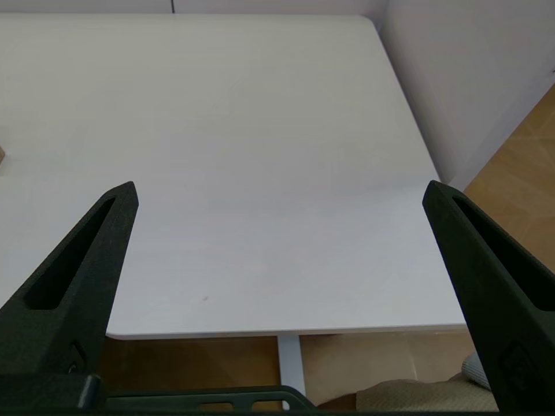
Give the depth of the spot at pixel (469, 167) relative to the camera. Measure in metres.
0.507 m.

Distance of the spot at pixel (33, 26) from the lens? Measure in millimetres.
626 mm.

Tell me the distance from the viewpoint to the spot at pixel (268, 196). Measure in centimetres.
46.0 cm.

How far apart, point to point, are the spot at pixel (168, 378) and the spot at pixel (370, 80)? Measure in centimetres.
93.0 cm.

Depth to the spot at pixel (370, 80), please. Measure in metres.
0.617 m.

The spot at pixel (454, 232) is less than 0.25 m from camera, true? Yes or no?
Yes.

